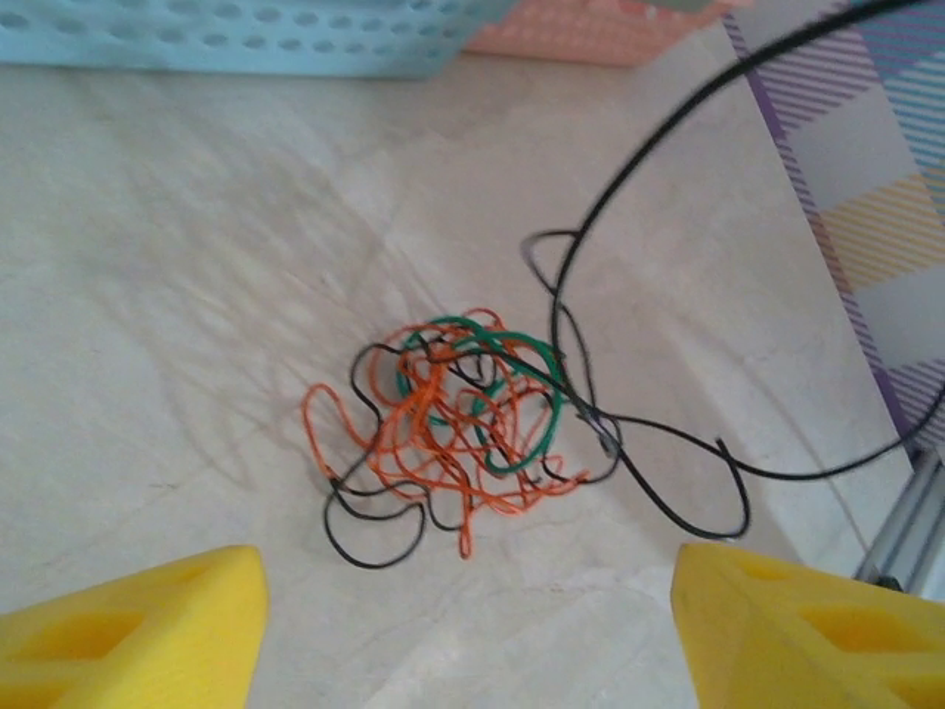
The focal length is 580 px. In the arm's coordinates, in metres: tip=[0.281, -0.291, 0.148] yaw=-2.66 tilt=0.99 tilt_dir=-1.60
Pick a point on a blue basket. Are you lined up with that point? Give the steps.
Blue basket: pixel (313, 37)
Spot straight below the gripper: (239, 578)
Error right in the picture ≈ -0.008 m (measured in the arm's xy plane; from this camera angle, the point appears right of the landing spot)
Error up in the picture ≈ 0.194 m
Picture right, in the arm's axes = (cos(yaw), sin(yaw)) = (cos(-2.66), sin(-2.66)) = (-0.886, -0.463)
Picture up, in the arm's axes = (-sin(yaw), cos(yaw)) = (0.463, -0.886)
Move = error right * picture right + error up * picture up = -0.008 * (-0.886, -0.463) + 0.194 * (0.463, -0.886) = (0.097, -0.168) m
Target = tip + move = (0.281, -0.291) + (0.097, -0.168) = (0.378, -0.459) m
Length of the move = sqrt(0.097^2 + (-0.168)^2) = 0.194 m
Lined up (within 0.02 m)? 0.194 >= 0.02, so no
